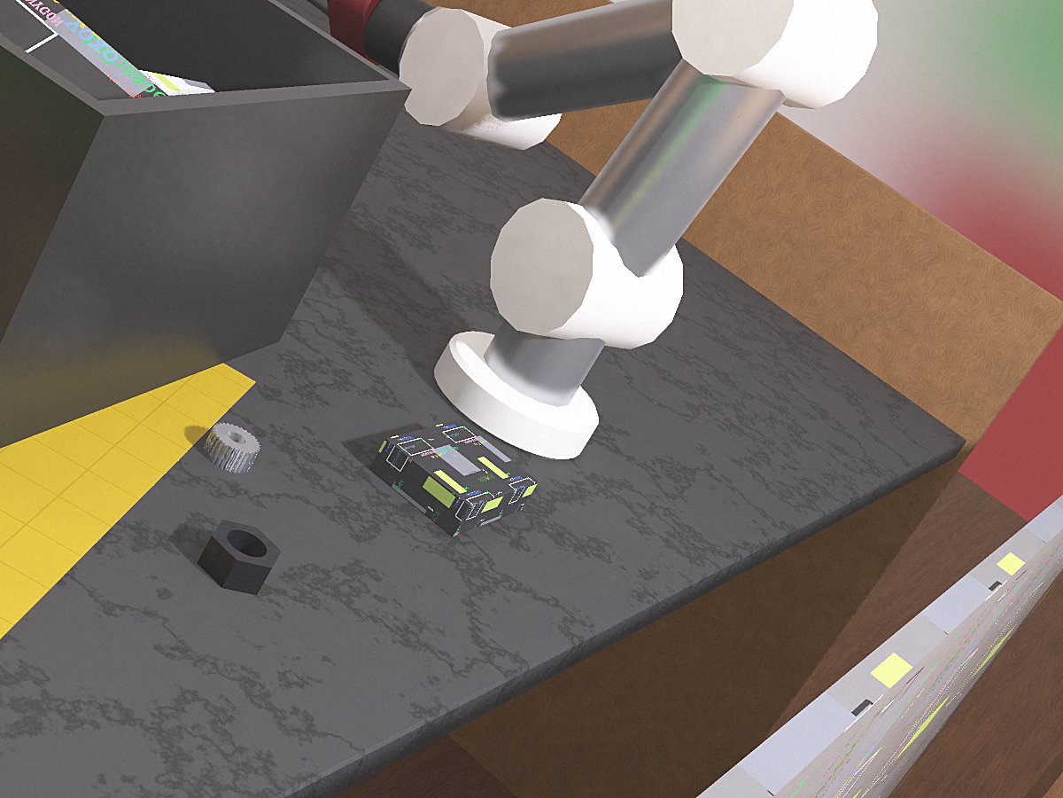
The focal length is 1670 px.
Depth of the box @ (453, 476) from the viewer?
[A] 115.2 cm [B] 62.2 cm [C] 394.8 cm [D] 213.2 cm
A
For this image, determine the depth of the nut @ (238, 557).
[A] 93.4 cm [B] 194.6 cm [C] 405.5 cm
A
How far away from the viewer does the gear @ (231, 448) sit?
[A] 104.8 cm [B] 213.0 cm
A
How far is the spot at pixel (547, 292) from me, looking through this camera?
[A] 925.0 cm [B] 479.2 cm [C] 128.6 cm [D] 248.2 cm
C
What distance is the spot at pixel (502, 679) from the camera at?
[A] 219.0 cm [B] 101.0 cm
B
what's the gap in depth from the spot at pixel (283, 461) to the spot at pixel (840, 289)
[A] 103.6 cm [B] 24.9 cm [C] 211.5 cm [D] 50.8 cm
A
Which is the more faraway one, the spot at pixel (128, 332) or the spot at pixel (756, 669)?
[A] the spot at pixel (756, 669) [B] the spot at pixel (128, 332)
A
